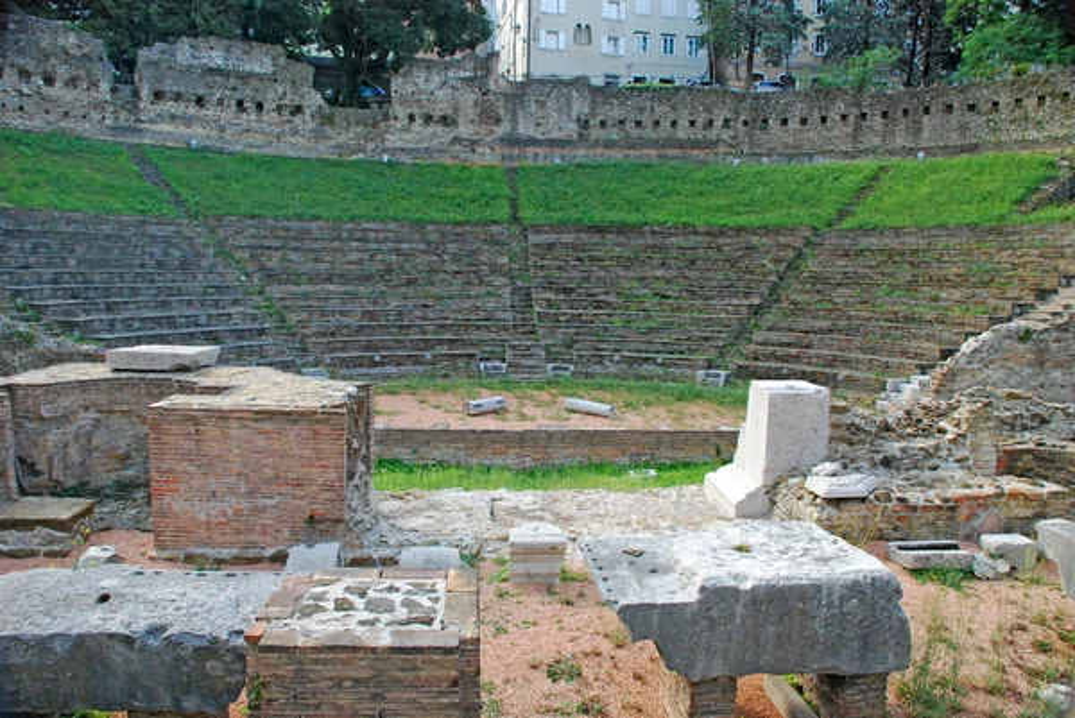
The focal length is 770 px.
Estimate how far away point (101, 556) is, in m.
5.488
